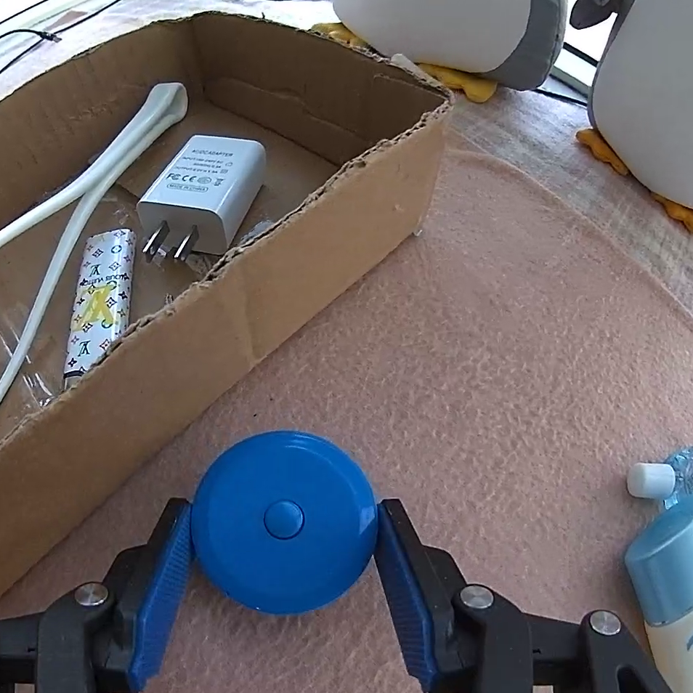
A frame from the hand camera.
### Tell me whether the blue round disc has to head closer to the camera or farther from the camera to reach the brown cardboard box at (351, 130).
farther

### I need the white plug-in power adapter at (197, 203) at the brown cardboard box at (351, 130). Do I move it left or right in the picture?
right

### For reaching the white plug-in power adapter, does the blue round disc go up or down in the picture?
up

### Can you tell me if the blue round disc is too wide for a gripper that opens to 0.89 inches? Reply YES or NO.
YES

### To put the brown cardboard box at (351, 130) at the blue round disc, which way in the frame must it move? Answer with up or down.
down

